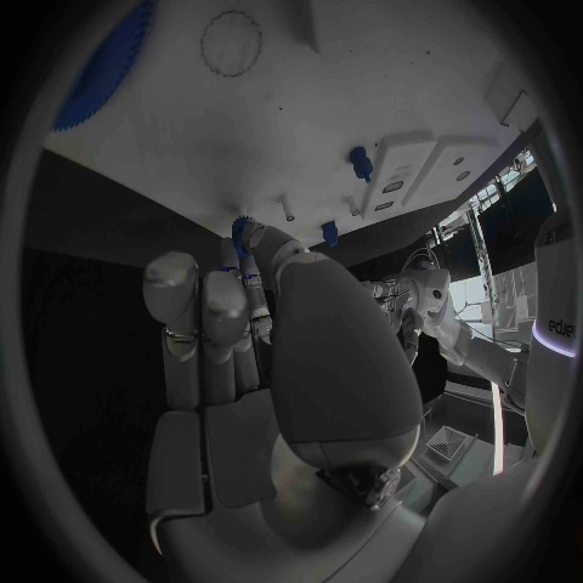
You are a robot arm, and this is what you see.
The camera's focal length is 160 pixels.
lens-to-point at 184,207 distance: 10 cm
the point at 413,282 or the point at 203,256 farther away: The point at 413,282
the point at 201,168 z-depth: 8 cm
